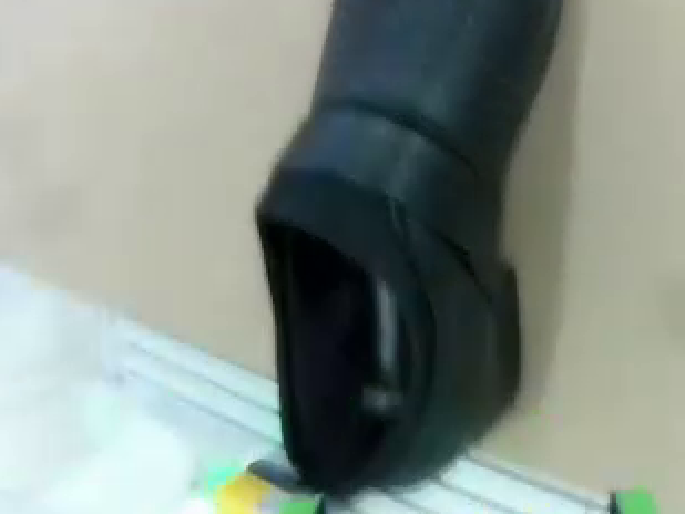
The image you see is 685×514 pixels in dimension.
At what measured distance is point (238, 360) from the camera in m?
0.427

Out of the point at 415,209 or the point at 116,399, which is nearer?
the point at 415,209

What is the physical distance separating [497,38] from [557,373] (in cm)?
13.9

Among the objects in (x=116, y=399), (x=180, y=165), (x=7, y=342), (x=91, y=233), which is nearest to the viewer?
(x=180, y=165)

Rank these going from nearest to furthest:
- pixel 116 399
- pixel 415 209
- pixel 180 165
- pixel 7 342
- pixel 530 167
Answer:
pixel 415 209 < pixel 530 167 < pixel 180 165 < pixel 116 399 < pixel 7 342

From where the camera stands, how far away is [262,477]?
658 mm

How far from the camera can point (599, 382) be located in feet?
0.968

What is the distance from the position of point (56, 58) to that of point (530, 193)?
32.0 centimetres

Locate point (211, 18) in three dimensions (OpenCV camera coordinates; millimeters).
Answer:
(-65, -115, 375)

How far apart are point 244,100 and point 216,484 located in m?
0.418

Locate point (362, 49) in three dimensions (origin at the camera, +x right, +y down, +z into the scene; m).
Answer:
(0.005, -0.065, 0.247)

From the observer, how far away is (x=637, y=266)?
0.273 meters

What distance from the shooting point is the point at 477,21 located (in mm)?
234

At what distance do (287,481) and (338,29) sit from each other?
46.9 cm

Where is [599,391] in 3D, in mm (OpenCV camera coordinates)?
(99, 52, 296)

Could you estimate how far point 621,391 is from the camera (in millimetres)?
290

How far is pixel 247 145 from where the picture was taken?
381 mm

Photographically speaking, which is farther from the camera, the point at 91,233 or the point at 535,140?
the point at 91,233

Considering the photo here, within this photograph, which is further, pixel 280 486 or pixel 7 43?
pixel 280 486

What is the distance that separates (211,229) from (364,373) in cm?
18.0

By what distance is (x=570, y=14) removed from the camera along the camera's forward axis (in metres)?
0.264

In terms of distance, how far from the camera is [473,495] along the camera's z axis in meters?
0.531

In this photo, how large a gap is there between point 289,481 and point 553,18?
0.490m
